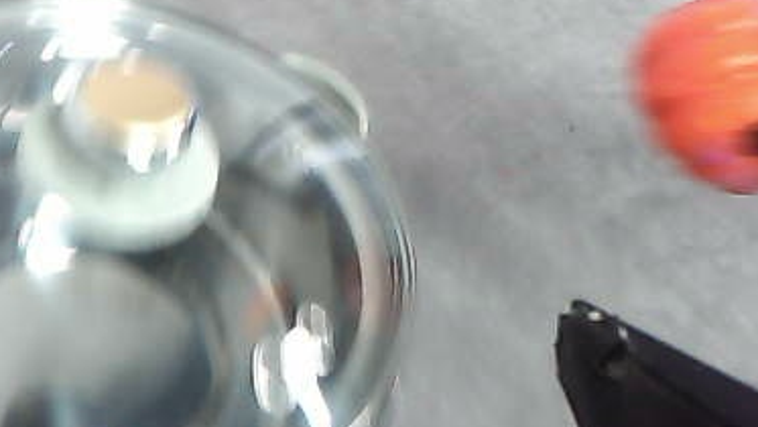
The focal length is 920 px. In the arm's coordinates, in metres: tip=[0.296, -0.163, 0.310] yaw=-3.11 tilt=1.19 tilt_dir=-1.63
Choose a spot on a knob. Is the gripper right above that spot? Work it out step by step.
Knob: at (122, 139)
Where the gripper would land: below the image
Gap right in the image: about -0.021 m
Gap up in the image: about 0.147 m
Image right, in the arm's axes = (cos(yaw), sin(yaw)) = (cos(-3.11), sin(-3.11)) = (-1.000, -0.032)
Image up, in the arm's axes = (-sin(yaw), cos(yaw)) = (0.032, -1.000)
Move = gap right * image right + gap up * image up = -0.021 * (-1.000, -0.032) + 0.147 * (0.032, -1.000) = (0.026, -0.146) m
Goal = tip + move = (0.296, -0.163) + (0.026, -0.146) = (0.322, -0.309) m
Distance to move = sqrt(0.026^2 + (-0.146)^2) = 0.148 m
Lined up (within 0.02 m)? 0.148 >= 0.02, so no
